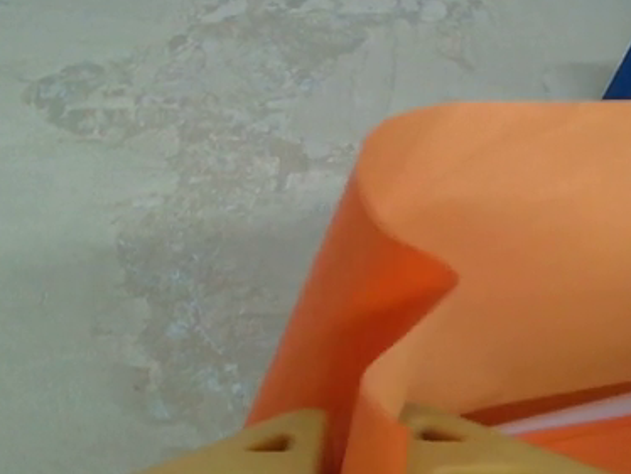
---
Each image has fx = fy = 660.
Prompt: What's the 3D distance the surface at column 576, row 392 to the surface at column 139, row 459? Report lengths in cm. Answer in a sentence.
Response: The vector from the surface at column 576, row 392 to the surface at column 139, row 459 has a length of 17.9 centimetres.

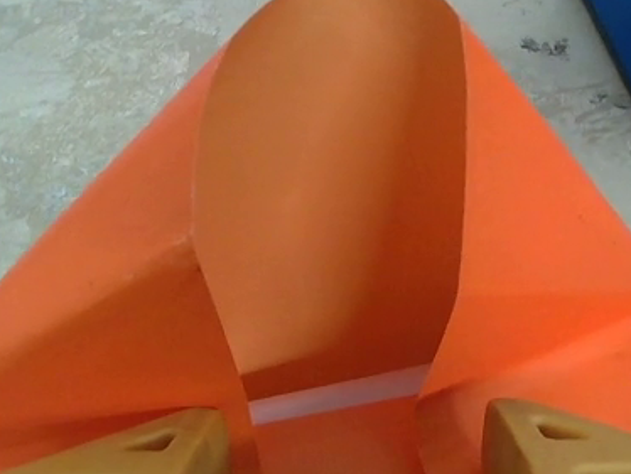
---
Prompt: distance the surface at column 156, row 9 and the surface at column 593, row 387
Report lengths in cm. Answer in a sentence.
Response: The Euclidean distance from the surface at column 156, row 9 to the surface at column 593, row 387 measures 33.1 centimetres.

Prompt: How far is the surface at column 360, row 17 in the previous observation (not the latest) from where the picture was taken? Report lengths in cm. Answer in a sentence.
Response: The surface at column 360, row 17 in the previous observation (not the latest) sits 52.4 centimetres from the camera.

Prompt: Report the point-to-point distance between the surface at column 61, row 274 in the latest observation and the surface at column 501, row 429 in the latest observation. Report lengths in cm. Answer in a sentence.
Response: The 3D distance between the surface at column 61, row 274 in the latest observation and the surface at column 501, row 429 in the latest observation comes to 6.0 centimetres.

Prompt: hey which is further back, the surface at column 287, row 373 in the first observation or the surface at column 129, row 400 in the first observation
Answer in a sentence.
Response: Given the surface at column 287, row 373 in the first observation and the surface at column 129, row 400 in the first observation, the farther one from the lens is the surface at column 129, row 400 in the first observation.

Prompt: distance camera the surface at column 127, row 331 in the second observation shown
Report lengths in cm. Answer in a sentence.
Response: The distance between the lens and the surface at column 127, row 331 in the second observation shown is 8.6 centimetres.

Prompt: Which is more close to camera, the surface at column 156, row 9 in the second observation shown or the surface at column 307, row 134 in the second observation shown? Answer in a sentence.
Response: From the camera's viewpoint, the closer of the surface at column 156, row 9 in the second observation shown and the surface at column 307, row 134 in the second observation shown is the surface at column 307, row 134 in the second observation shown.

